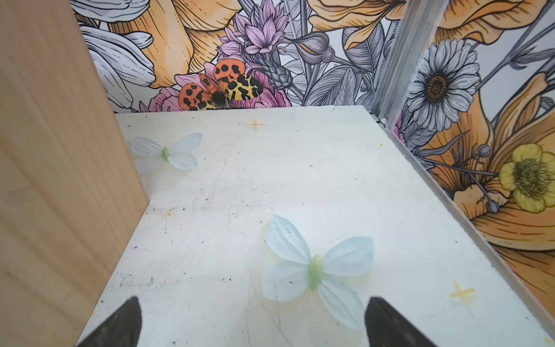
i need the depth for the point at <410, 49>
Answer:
Roughly 16.4 inches.
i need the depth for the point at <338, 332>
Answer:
Roughly 7.4 inches.
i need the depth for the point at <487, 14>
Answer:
Roughly 12.3 inches.
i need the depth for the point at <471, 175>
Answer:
Roughly 13.4 inches.
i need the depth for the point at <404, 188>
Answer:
Roughly 12.2 inches.
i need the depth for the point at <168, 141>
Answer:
Roughly 13.5 inches.
